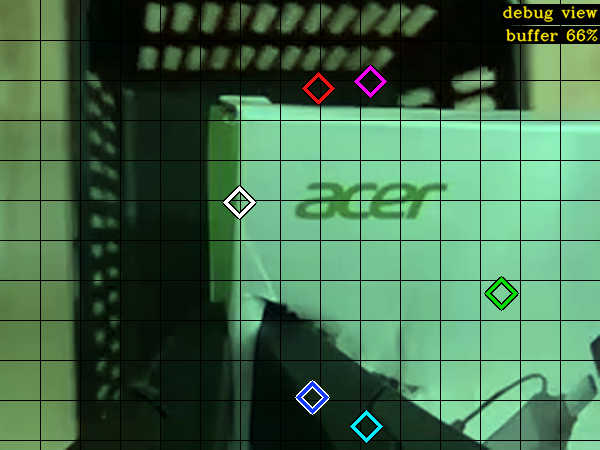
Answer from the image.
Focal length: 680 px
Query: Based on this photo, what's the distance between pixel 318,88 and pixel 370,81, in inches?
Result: 0.7 inches
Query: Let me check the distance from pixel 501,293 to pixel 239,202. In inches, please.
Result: 1.8 inches
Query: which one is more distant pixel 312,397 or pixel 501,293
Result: pixel 501,293
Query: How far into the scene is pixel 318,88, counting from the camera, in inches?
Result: 8.4 inches
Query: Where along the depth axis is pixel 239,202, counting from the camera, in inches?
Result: 3.7 inches
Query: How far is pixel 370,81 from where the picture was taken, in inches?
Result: 8.6 inches
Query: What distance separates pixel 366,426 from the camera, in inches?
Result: 2.7 inches
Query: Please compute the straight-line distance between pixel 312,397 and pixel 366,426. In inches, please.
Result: 0.3 inches
